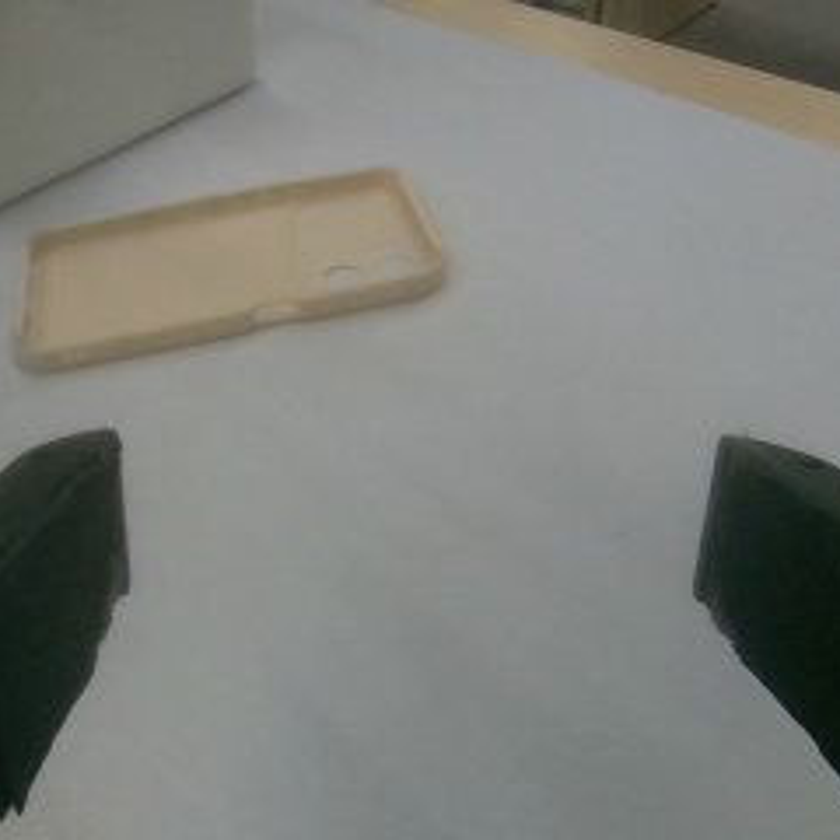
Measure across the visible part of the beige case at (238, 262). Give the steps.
True size ~ 16.9 cm
Edge pixels: (23, 306), (431, 224)
Apparent size = sqrt((431 - 23)**2 + (306 - 224)**2) = 416 px
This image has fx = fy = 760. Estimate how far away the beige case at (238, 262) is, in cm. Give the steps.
Depth = focal length * true size / apparent size = 760 * 16.9 / 416 = 30.9 cm
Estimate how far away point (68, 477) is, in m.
0.083
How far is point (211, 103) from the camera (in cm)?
40.7
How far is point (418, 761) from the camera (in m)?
0.185
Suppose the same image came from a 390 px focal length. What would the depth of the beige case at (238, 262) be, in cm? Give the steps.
Depth = focal length * true size / apparent size = 390 * 16.9 / 416 = 15.8 cm
